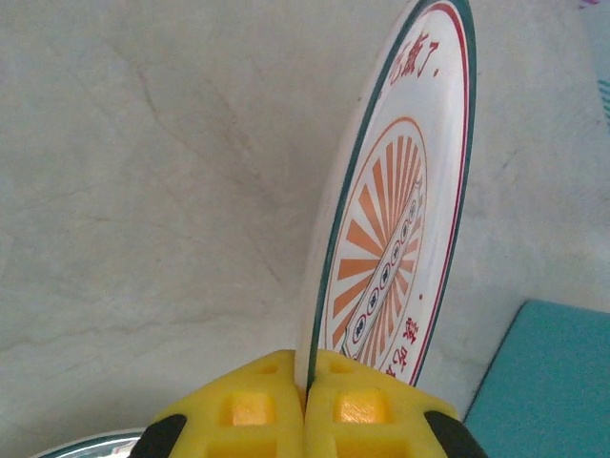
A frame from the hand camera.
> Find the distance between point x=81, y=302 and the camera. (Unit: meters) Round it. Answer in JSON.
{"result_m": 0.16}
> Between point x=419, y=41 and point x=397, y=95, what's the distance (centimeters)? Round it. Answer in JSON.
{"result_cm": 2}
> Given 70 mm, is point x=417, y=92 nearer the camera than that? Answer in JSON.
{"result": false}
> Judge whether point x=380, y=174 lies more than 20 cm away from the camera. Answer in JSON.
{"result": false}
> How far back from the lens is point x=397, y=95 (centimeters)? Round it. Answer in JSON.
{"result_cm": 12}
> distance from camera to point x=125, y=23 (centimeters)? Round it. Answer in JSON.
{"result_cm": 15}
